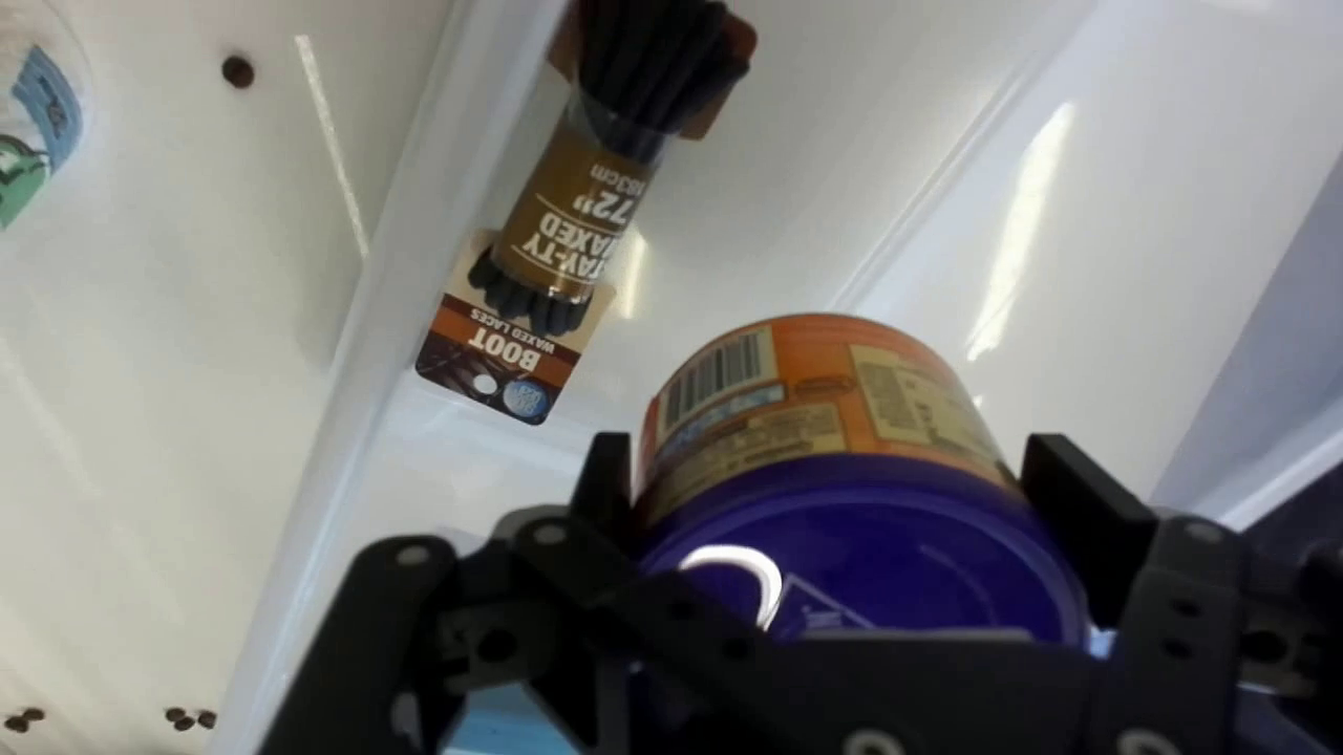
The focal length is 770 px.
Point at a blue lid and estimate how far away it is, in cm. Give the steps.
Pixel: (856, 489)
Endpoints: (650, 542), (1056, 551)
Span in the image = sqrt((1056 - 650)^2 + (551 - 542)^2) = 406 px
True span ≈ 6.9 cm
Distance from the camera = focal length * true span / span in the image = 770 * 6.9 / 406 = 13.1 cm
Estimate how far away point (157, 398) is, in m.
0.281
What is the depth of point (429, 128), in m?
0.225
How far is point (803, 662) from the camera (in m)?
0.080
